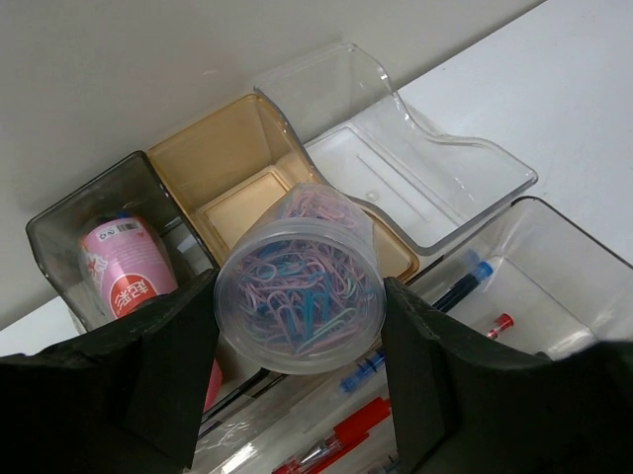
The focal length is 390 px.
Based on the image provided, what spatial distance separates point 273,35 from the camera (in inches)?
9.11

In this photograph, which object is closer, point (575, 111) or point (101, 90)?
point (101, 90)

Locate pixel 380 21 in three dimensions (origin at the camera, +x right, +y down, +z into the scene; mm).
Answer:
(45, -154, 271)

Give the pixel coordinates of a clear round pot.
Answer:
(298, 277)

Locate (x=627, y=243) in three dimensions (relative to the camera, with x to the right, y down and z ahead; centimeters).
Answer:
(18.9, 0.2, 23.3)

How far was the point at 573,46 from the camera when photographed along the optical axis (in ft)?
1.071

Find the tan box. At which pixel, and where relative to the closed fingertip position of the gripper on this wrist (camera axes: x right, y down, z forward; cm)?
(223, 167), offset (-6.0, -6.9, 12.7)

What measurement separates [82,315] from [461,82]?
32.3cm

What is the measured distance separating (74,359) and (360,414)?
164mm

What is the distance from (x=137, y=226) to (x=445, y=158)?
0.199 meters

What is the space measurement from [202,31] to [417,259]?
164mm

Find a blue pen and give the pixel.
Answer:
(465, 280)

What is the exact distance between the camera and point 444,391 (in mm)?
75

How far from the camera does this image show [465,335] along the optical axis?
0.291ft

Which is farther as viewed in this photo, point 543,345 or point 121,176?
point 121,176

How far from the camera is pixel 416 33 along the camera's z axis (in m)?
0.300

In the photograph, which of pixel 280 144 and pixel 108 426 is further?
pixel 280 144

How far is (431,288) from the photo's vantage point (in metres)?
0.228

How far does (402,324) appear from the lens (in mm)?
111

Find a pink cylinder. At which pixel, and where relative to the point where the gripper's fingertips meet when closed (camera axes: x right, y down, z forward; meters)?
(123,272), offset (-0.103, 0.001, 0.069)

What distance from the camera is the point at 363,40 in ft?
0.901
